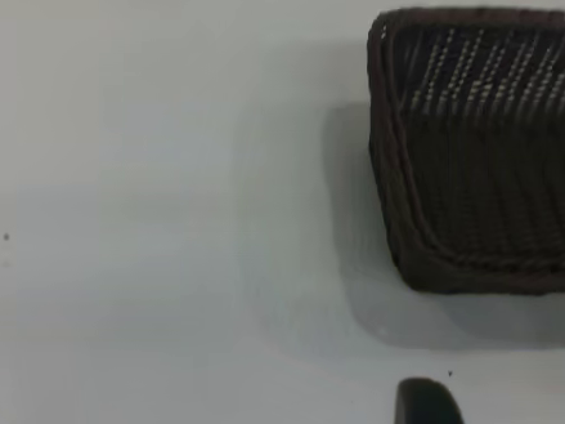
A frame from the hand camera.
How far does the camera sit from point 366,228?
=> Approximately 548 mm.
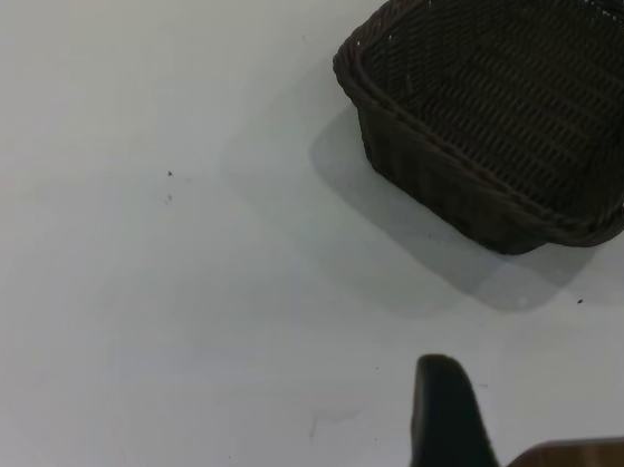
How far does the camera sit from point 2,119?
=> Approximately 515 mm.
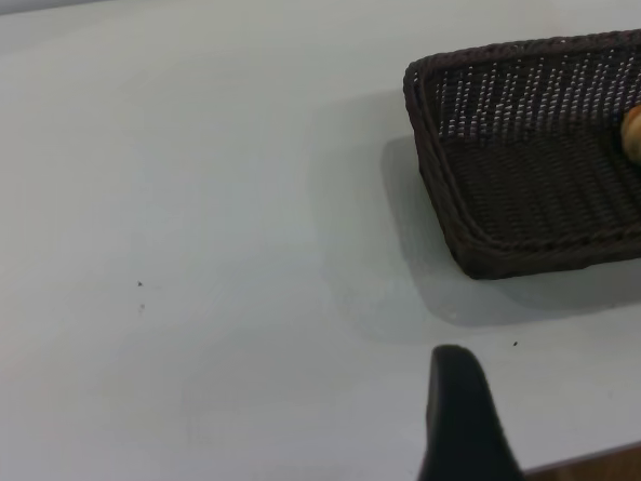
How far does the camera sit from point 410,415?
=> Approximately 470 mm.
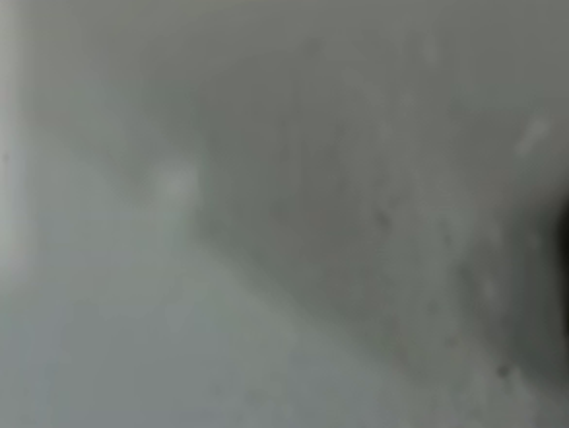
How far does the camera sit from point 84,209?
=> Approximately 147 mm.
